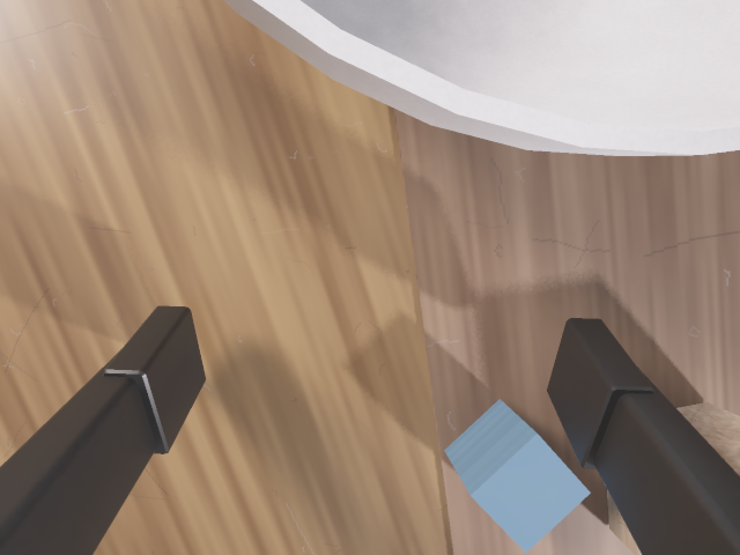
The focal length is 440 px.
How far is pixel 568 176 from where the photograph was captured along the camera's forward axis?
0.130 meters

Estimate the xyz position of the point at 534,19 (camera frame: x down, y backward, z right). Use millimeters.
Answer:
(-69, -117, 44)

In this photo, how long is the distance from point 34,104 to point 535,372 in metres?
0.158

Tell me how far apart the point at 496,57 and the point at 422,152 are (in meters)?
0.030

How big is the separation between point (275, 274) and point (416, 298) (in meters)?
0.042

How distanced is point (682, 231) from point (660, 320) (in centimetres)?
2.9

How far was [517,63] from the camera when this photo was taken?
0.109 metres

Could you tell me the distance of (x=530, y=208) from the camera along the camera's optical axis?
0.130 metres

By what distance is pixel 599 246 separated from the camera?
13.4 cm

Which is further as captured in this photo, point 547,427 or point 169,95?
point 547,427

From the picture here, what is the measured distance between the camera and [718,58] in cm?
9.5

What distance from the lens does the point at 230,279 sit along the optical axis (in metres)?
0.123

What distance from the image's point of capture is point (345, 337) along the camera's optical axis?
12.9 cm

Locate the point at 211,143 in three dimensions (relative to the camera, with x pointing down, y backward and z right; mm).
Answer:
(-36, -119, -43)

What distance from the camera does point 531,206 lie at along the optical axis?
0.130m

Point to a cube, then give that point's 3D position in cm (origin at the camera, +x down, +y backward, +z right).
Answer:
(515, 475), at (5.1, -11.3, 3.7)

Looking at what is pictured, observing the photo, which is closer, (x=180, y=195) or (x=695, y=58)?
(x=695, y=58)
